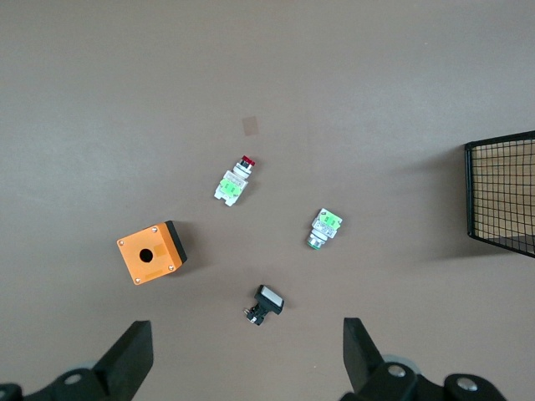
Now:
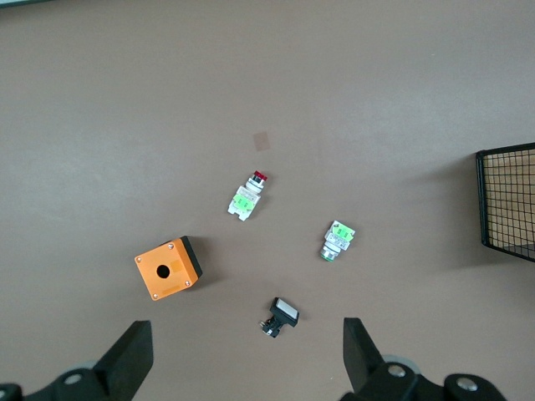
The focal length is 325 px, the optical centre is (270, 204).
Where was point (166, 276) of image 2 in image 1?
[149, 260]
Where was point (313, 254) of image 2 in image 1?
[299, 241]
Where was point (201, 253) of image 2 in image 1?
[185, 238]
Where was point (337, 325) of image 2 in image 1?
[322, 313]
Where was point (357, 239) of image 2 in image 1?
[344, 227]
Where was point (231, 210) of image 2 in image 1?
[217, 195]
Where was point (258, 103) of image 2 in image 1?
[248, 86]
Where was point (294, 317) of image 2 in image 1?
[279, 304]
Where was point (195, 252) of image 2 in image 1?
[179, 237]
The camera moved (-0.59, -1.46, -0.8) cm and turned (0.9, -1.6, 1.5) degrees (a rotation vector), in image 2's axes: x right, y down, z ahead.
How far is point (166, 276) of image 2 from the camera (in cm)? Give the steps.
Match in image 1: (149, 260)
Lens distortion: small
Corrected for the turn = (149, 260) rotated by (-0.9, 1.6, -1.5) degrees = (160, 268)
Disparity in y = 268 - 276 = -8 px, too small to triangulate
Depth by eye ≈ 51.2 cm
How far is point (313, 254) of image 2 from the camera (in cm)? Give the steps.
Match in image 1: (299, 241)
Lens distortion: small
Corrected for the turn = (299, 241) rotated by (-0.9, 1.6, -1.5) degrees = (309, 245)
Disparity in y = 245 - 254 = -9 px, too small to triangulate
Depth by eye ≈ 55.5 cm
